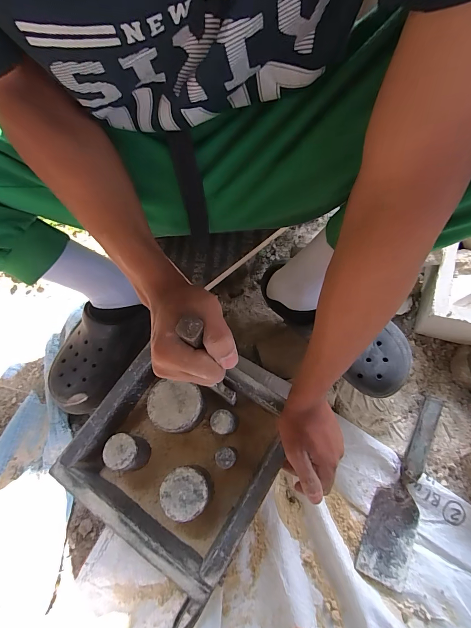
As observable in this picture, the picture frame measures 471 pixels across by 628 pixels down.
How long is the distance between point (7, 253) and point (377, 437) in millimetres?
580

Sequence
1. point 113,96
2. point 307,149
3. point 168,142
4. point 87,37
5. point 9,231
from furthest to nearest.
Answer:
point 9,231, point 168,142, point 307,149, point 113,96, point 87,37

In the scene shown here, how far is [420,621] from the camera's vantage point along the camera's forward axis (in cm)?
40.5

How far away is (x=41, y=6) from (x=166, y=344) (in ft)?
0.688

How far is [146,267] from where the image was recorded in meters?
0.285

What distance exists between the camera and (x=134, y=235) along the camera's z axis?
0.948 ft

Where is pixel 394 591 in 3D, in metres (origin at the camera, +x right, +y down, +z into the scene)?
(0.213, 0.373, 0.414)

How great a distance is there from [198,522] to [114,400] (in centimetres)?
19.3

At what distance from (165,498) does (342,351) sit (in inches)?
10.79

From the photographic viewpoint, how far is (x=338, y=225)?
0.330m

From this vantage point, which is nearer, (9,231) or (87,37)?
(87,37)

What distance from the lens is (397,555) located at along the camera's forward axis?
42.8 cm

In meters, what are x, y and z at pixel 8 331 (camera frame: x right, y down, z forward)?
(-0.430, 0.033, 0.586)

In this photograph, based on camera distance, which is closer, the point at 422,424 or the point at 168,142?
the point at 168,142

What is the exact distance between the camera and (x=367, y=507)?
1.475 ft

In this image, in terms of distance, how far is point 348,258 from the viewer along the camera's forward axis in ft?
0.795

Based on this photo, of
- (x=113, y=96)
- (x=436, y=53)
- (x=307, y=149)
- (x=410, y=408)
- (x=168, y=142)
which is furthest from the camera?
(x=410, y=408)

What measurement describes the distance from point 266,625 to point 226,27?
2.060 feet

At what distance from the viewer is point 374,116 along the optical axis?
0.617 ft

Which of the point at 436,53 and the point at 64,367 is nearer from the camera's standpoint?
the point at 436,53

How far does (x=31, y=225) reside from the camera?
38.9 centimetres

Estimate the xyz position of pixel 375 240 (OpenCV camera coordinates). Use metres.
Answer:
(0.094, -0.050, 0.209)

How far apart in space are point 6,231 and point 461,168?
1.486 ft
